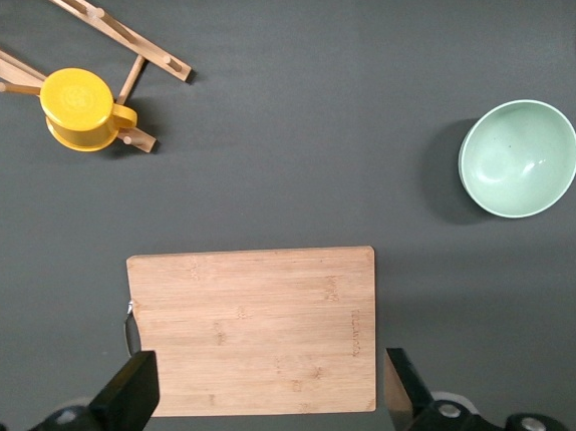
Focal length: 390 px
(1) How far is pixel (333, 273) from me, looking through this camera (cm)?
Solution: 51.3 cm.
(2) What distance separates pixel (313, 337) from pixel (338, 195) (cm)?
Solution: 19.6 cm.
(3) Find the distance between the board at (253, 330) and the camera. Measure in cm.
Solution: 53.0 cm.
